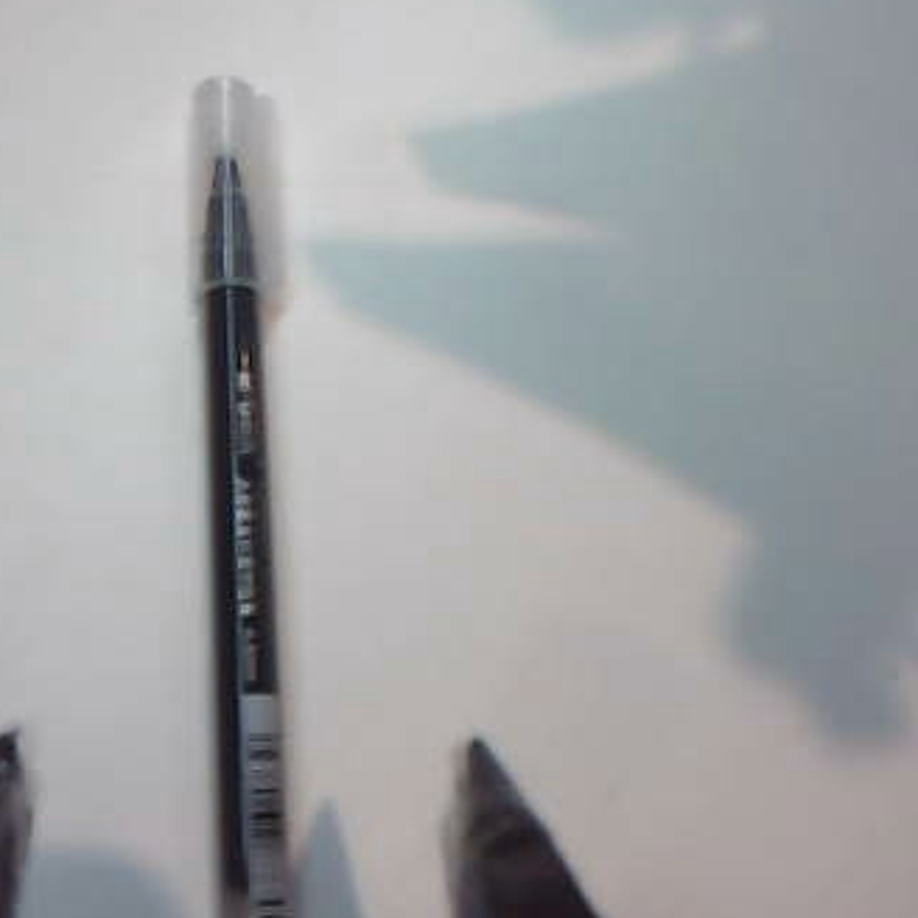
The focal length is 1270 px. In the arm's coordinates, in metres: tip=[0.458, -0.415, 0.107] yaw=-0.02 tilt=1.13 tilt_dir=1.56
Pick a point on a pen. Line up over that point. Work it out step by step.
Pen: pixel (233, 533)
Spot straight below the gripper: (280, 916)
Offset right in the picture: about -0.009 m
Offset up in the picture: about 0.042 m
Picture right, in the arm's axes = (cos(yaw), sin(yaw)) = (cos(-0.02), sin(-0.02)) = (1.000, -0.020)
Picture up, in the arm's axes = (-sin(yaw), cos(yaw)) = (0.020, 1.000)
Move = offset right * picture right + offset up * picture up = -0.009 * (1.000, -0.020) + 0.042 * (0.020, 1.000) = (-0.008, 0.042) m
Goal = tip + move = (0.458, -0.415) + (-0.008, 0.042) = (0.450, -0.373) m
Distance to move = sqrt((-0.008)^2 + 0.042^2) = 0.043 m
Already lined up (within 0.02 m)? 0.043 >= 0.02, so no
